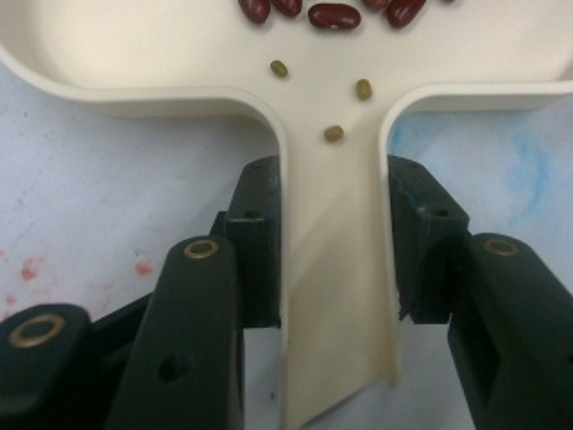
From the lens, pixel (530, 126) is about 11cm away.
From the lens, pixel (34, 176) is about 12cm away.
From the lens, pixel (547, 285) is about 6cm away.
From the lens, pixel (205, 180) is about 11cm away.
From the lens, pixel (108, 282) is about 11cm away.
